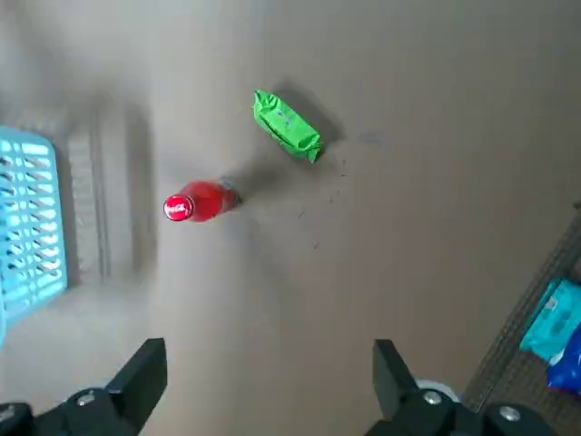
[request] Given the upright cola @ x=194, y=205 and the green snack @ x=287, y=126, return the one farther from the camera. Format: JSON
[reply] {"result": "green snack"}
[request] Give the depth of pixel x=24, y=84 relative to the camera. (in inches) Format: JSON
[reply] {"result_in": 21.2}
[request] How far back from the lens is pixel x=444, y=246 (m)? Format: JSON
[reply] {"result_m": 0.539}
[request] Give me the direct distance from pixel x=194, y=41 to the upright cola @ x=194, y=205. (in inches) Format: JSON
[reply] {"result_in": 11.2}
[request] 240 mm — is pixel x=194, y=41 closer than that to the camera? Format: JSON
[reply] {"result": false}
